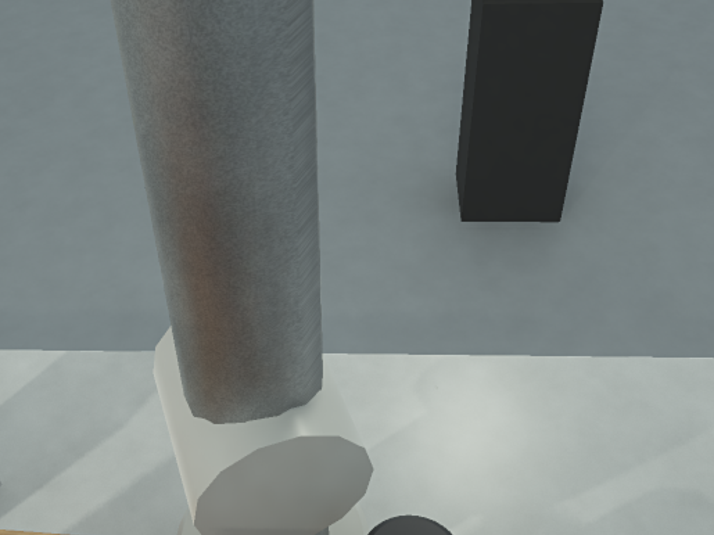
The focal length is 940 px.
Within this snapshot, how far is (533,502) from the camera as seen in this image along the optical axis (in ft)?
2.11

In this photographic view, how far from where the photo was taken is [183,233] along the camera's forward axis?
1.189 feet

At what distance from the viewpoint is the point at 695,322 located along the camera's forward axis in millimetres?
1928

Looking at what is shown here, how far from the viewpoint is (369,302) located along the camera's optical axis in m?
1.96

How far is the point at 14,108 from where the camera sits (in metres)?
2.48

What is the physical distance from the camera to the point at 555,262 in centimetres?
205.1

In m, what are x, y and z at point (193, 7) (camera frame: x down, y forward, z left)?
(-0.082, 0.291, 0.051)

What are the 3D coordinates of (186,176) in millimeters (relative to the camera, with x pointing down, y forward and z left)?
(-33, 341, 63)

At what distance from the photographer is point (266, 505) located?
18.19 inches

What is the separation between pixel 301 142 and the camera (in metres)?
0.35

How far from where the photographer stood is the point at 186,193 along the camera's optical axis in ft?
1.14
